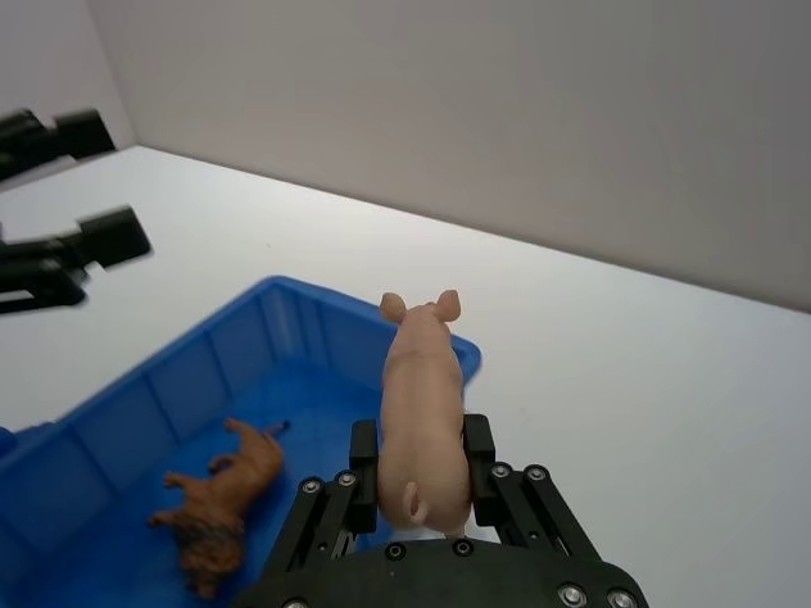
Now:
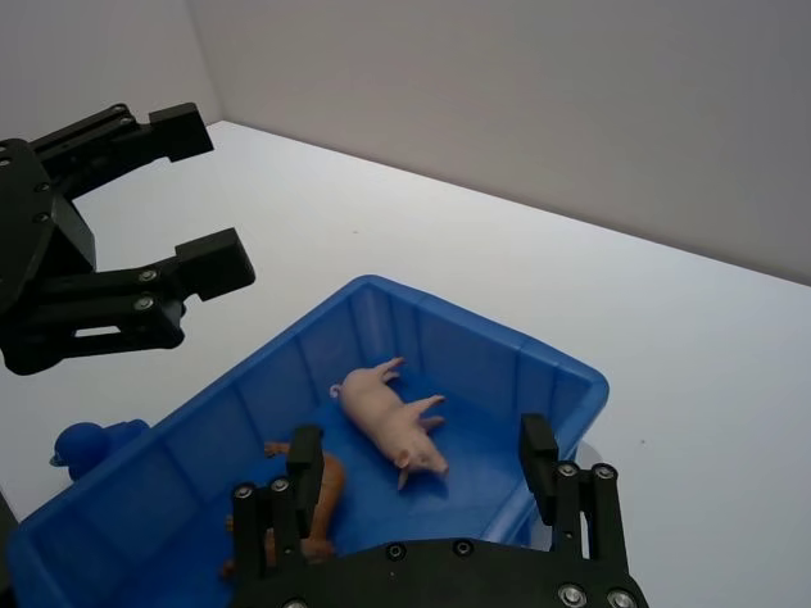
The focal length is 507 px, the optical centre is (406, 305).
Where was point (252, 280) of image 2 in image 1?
[148, 250]
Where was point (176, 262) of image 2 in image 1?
[79, 236]
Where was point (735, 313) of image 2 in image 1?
[602, 303]
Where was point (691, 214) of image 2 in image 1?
[565, 222]
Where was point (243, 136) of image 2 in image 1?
[157, 160]
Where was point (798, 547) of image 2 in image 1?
[640, 481]
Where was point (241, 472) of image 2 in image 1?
[157, 461]
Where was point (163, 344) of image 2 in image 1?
[68, 303]
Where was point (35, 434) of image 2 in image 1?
out of view
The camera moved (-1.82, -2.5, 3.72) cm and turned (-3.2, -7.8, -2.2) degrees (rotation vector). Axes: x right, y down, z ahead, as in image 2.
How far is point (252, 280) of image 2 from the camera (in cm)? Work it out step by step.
Match in image 1: (148, 250)
Lens distortion: small
With the camera's turn undone = (148, 250) rotated by (3.2, 7.8, 2.2) degrees = (231, 217)
Disparity in y = 217 − 280 = -63 px
Pixels from centre = 217 − 305 = -88 px
Depth = (focal length × move down − pixels from centre × move ahead) / disparity = (507 × (-2.5) − (-88) × 3.72) / (-63) = (-1267.5 − (-327.36)) / (-63) = -940.14 / (-63) = 14.9 cm
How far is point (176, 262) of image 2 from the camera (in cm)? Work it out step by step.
Match in image 1: (79, 236)
Lens distortion: small
With the camera's turn undone = (79, 236) rotated by (3.2, 7.8, 2.2) degrees = (170, 202)
Disparity in y = 202 − 262 = -60 px
Pixels from centre = 202 − 305 = -103 px
Depth = (focal length × move down − pixels from centre × move ahead) / disparity = (507 × (-2.5) − (-103) × 3.72) / (-60) = (-1267.5 − (-383.16)) / (-60) = -884.34 / (-60) = 14.7 cm
